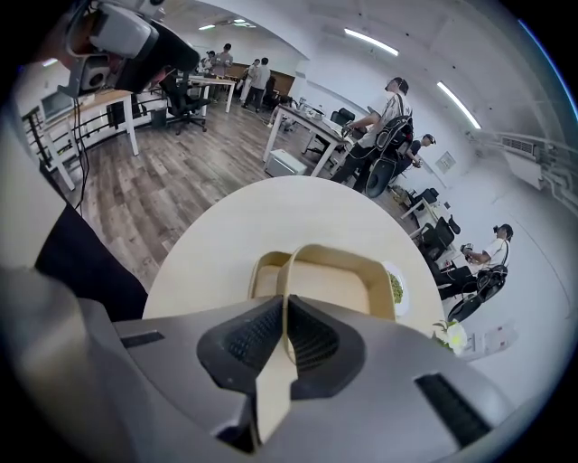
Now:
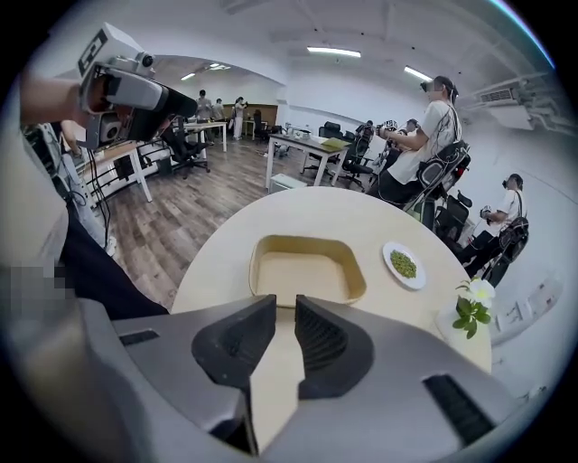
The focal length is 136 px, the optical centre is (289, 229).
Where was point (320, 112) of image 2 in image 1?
[337, 96]
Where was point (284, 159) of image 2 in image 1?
[288, 134]
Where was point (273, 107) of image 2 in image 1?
[289, 77]
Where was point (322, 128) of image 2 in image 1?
[336, 113]
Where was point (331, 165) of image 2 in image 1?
[336, 153]
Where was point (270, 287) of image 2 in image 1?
hidden
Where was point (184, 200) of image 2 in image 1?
[172, 158]
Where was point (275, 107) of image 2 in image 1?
[292, 78]
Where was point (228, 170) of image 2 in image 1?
[225, 133]
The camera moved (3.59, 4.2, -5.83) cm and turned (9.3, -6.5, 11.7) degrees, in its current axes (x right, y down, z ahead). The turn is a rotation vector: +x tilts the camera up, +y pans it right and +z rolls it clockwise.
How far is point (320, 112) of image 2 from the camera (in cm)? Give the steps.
In image 1: (337, 96)
Lens distortion: too large to triangulate
Estimated depth ≈ 354.3 cm
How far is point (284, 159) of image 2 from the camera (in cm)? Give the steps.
In image 1: (288, 134)
Lens distortion: too large to triangulate
Estimated depth ≈ 323.8 cm
